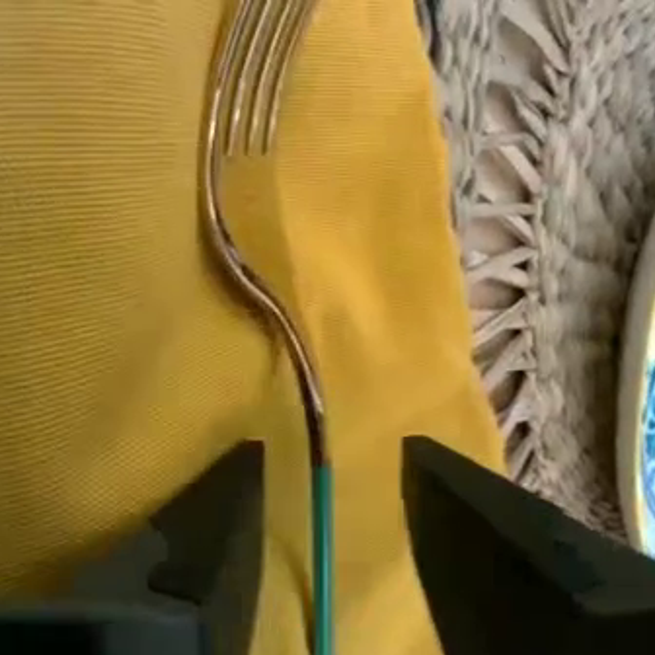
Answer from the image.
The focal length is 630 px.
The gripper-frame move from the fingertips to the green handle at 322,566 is 0.2 cm left, 2.1 cm down and 0.1 cm forward.
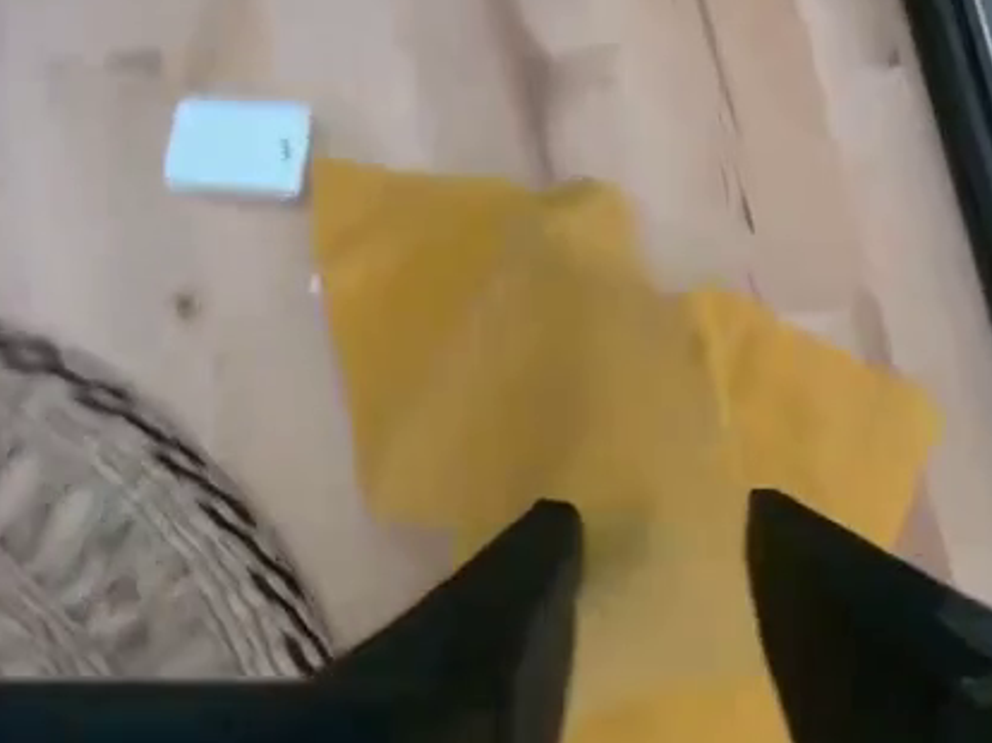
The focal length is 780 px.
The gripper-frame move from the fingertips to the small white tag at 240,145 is 13.7 cm left, 3.8 cm up and 19.8 cm forward.
